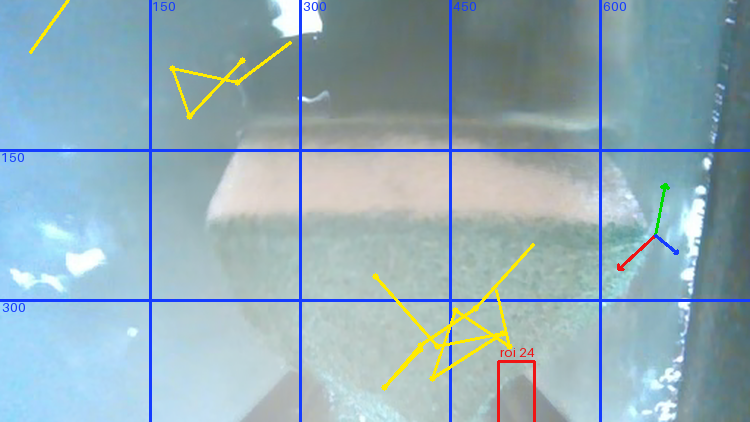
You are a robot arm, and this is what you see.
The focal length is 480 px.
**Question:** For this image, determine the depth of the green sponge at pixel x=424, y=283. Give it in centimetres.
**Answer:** 6.2

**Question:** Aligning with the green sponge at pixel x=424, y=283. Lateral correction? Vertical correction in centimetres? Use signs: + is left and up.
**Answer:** (-0.3, 3.4)

